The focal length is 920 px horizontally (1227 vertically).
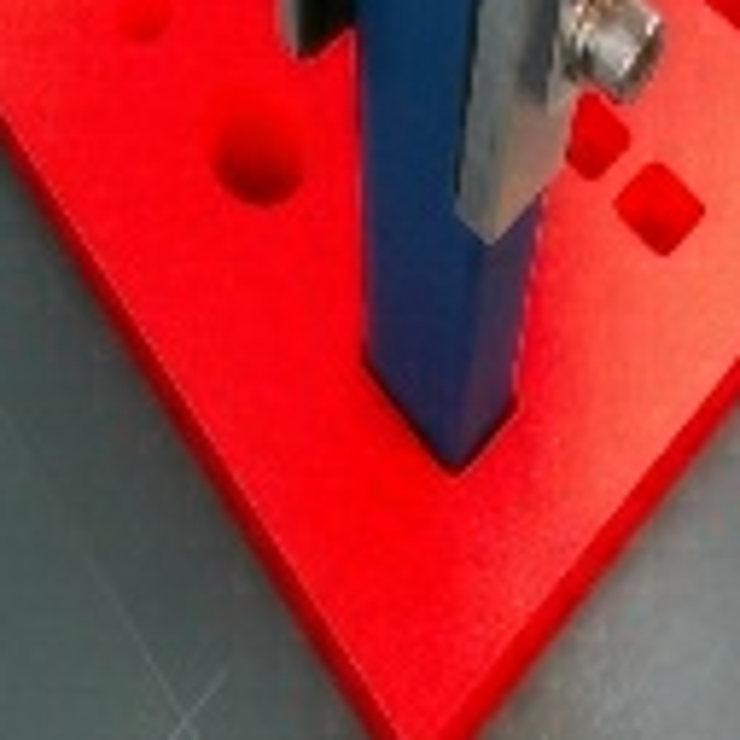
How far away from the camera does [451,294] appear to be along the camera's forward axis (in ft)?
0.571

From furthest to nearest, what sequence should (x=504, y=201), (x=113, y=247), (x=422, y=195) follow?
(x=113, y=247) → (x=422, y=195) → (x=504, y=201)

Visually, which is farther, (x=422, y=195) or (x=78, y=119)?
(x=78, y=119)

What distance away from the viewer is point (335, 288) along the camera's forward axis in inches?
9.31

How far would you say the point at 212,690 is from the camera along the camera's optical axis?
0.251 m

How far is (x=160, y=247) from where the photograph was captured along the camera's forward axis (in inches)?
9.59

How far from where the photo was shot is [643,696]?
24.5 centimetres

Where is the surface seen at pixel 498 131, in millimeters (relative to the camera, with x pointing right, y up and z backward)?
(17, 24, -121)

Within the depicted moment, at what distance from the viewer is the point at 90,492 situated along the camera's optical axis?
27.3 centimetres

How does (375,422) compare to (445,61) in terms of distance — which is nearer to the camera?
(445,61)

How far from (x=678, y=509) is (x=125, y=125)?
0.179 m

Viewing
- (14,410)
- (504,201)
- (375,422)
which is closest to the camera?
(504,201)

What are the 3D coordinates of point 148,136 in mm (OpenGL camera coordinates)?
(-64, 50, -258)

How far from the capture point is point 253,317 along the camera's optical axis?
234mm

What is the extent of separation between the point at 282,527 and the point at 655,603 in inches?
4.25

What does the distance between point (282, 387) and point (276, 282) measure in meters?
0.023

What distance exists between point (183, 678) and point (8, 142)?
5.31 inches

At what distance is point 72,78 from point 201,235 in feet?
0.204

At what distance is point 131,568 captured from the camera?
264mm

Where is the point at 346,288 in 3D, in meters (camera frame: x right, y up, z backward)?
(-0.006, 0.016, -0.236)

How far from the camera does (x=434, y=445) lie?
214 millimetres

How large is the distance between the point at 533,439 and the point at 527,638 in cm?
3.4
